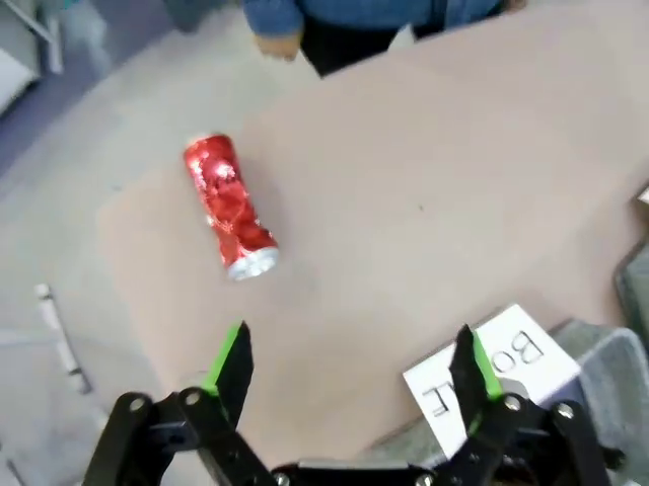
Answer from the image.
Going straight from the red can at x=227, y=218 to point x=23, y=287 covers 1443 mm.
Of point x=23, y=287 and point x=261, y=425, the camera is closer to point x=261, y=425.
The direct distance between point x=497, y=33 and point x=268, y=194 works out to 379 mm.
